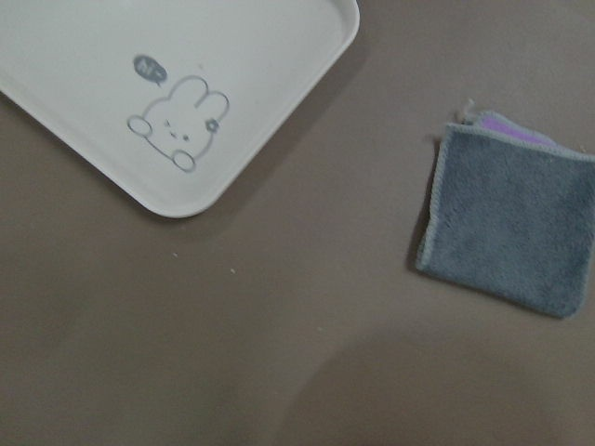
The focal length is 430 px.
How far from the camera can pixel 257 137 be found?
31.3 centimetres

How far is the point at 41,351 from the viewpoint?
28.9 centimetres

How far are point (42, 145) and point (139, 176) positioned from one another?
0.240 feet

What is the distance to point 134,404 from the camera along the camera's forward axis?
0.949 ft

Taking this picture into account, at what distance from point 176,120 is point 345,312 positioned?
0.185 meters

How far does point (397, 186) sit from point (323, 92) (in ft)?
0.296

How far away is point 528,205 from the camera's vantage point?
1.032 ft

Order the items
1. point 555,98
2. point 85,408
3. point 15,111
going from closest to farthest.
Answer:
point 85,408
point 15,111
point 555,98

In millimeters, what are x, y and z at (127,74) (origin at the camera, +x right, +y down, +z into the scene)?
(-125, -108, 315)

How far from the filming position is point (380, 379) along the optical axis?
30.2 cm

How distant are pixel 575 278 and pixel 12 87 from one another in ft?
1.387

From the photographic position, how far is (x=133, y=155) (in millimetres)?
308

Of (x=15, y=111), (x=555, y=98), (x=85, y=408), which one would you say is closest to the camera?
(x=85, y=408)

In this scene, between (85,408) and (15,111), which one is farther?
(15,111)

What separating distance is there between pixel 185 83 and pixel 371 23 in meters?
0.150

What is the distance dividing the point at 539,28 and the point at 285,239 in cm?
26.5

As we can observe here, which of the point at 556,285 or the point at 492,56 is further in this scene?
the point at 492,56

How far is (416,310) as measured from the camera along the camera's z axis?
1.017 ft

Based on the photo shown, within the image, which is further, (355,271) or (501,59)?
(501,59)

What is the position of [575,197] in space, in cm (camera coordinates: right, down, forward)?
(20.4, -1.8, 31.5)

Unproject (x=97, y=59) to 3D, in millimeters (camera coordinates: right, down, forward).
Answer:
(-148, -120, 315)

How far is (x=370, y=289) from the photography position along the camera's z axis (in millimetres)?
310

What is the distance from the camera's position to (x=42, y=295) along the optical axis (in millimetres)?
294
